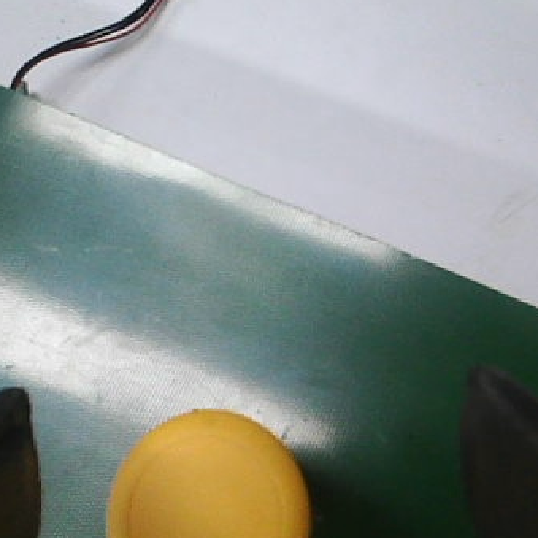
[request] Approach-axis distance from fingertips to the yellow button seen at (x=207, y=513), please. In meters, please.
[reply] around 0.011 m
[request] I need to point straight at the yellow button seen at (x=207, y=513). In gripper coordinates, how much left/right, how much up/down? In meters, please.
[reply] left: 0.009 m, down: 0.023 m
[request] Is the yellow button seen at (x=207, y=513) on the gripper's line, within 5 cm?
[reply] yes
